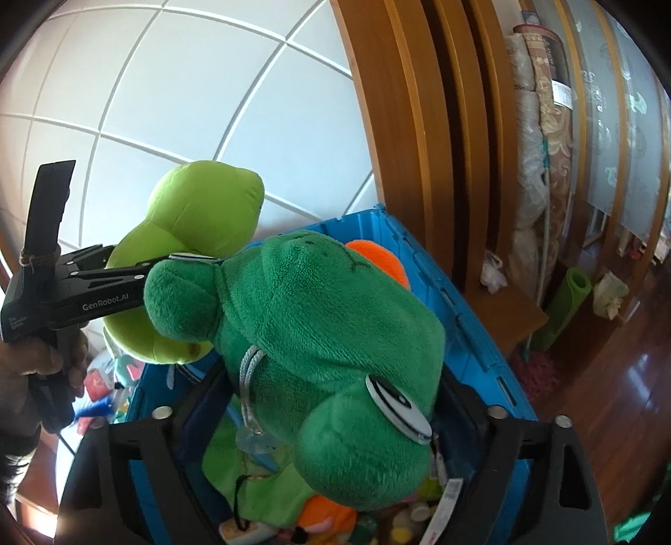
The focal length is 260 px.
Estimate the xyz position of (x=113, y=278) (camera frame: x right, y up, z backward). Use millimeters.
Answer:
(-140, 5, -123)

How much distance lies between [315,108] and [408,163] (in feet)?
0.944

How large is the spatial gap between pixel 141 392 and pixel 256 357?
0.271 m

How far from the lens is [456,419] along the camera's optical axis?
7.6 cm

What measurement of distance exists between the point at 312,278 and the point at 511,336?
911 millimetres

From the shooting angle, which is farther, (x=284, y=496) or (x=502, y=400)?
(x=284, y=496)

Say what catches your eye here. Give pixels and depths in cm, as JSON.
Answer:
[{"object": "blue bin", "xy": [474, 318], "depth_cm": 22.0}]

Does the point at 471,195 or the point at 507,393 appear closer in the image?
the point at 507,393

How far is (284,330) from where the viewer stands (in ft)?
0.286

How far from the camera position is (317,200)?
2.392 feet

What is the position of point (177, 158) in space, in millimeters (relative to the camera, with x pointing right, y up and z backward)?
(-419, 350, -555)

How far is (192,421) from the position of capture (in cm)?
7.0

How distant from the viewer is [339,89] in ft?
1.791

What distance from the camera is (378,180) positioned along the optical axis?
0.635 m

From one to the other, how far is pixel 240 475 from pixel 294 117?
761 millimetres

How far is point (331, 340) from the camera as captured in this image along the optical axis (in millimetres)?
84

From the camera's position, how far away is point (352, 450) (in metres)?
0.065

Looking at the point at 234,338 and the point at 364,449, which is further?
the point at 234,338
